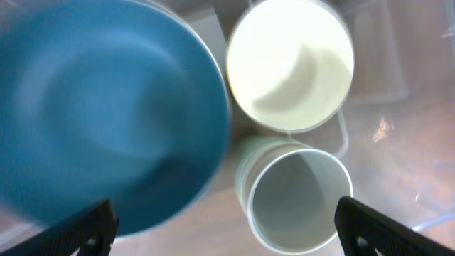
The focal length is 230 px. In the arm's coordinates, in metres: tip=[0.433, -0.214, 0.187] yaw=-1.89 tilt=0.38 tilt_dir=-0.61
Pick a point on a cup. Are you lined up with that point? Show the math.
Cup: at (283, 175)
Where the gripper would land: (212, 150)
Error right in the image ≈ 0.078 m
Error up in the image ≈ -0.032 m
Image right, in the arm's axes = (cos(yaw), sin(yaw)) = (cos(-1.89), sin(-1.89)) = (-0.314, -0.949)
Image up, in the arm's axes = (-sin(yaw), cos(yaw)) = (0.949, -0.314)
Move = error right × image right + error up × image up = 0.078 × (-0.314, -0.949) + (-0.032) × (0.949, -0.314) = (-0.055, -0.064) m
Goal = tip + move = (0.433, -0.214) + (-0.055, -0.064) = (0.378, -0.278) m
Distance to move = √((-0.055)² + (-0.064)²) = 0.084 m
Lined up (within 0.02 m)? 0.084 ≥ 0.02, so no
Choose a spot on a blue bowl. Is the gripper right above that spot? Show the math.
Blue bowl: at (116, 117)
Where the gripper would land: (212, 150)
Error right in the image ≈ -0.099 m
Error up in the image ≈ 0.031 m
Image right, in the arm's axes = (cos(yaw), sin(yaw)) = (cos(-1.89), sin(-1.89)) = (-0.314, -0.949)
Image up, in the arm's axes = (-sin(yaw), cos(yaw)) = (0.949, -0.314)
Move = error right × image right + error up × image up = -0.099 × (-0.314, -0.949) + 0.031 × (0.949, -0.314) = (0.061, 0.084) m
Goal = tip + move = (0.433, -0.214) + (0.061, 0.084) = (0.494, -0.130) m
Distance to move = √(0.061² + 0.084²) = 0.104 m
Lined up (within 0.02 m)? 0.104 ≥ 0.02, so no
